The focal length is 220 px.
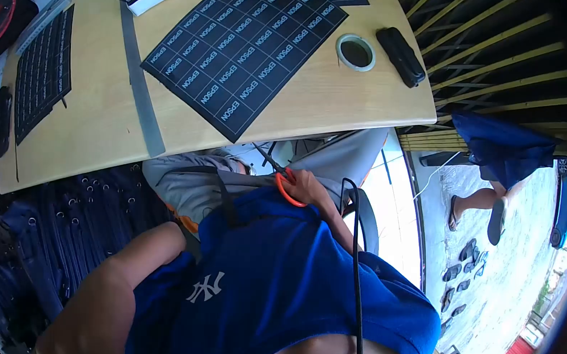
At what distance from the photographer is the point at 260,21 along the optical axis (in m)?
0.279

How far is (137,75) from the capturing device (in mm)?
269

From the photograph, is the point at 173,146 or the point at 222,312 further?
the point at 173,146

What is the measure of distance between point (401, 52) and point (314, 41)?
14.8cm

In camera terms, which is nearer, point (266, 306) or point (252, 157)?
point (266, 306)

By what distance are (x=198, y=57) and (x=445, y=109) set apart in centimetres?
88.8

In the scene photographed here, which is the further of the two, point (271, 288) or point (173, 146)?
point (173, 146)

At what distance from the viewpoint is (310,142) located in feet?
3.444

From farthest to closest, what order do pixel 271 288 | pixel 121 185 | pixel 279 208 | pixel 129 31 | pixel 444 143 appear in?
pixel 444 143, pixel 121 185, pixel 279 208, pixel 129 31, pixel 271 288

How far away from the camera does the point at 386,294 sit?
0.207 metres

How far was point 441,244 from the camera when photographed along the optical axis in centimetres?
121.7

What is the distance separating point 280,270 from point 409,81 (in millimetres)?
342

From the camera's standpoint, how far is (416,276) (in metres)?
1.214

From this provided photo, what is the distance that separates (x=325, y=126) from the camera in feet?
1.006

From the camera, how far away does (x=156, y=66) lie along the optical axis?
0.895 ft

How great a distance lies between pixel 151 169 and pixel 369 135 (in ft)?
2.099

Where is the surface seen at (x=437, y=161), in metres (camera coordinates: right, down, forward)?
(0.911, -0.085, 1.065)

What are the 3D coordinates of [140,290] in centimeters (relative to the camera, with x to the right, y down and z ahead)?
(-15.7, 13.3, 18.9)

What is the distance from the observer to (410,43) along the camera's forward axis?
291 mm

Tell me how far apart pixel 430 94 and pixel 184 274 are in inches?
19.08

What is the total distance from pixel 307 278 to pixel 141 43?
428mm

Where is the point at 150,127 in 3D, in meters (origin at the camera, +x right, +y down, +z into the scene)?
(-0.198, -0.075, 0.282)

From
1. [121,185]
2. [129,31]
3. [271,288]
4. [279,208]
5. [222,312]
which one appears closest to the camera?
[222,312]
